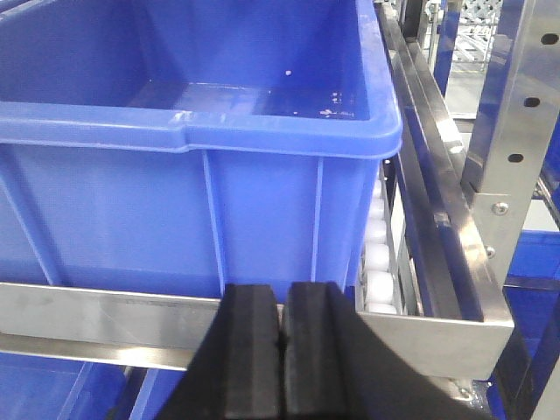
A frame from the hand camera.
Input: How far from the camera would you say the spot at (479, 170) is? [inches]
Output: I'd estimate 15.9 in.
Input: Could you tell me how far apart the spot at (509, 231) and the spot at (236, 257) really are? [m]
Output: approx 0.275 m
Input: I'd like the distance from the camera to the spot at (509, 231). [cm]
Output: 42.0 cm from the camera.
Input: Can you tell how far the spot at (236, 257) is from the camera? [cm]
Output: About 30.9 cm.
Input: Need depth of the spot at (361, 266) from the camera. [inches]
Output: Approximately 15.9 in.
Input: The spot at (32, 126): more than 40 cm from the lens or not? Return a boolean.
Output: False
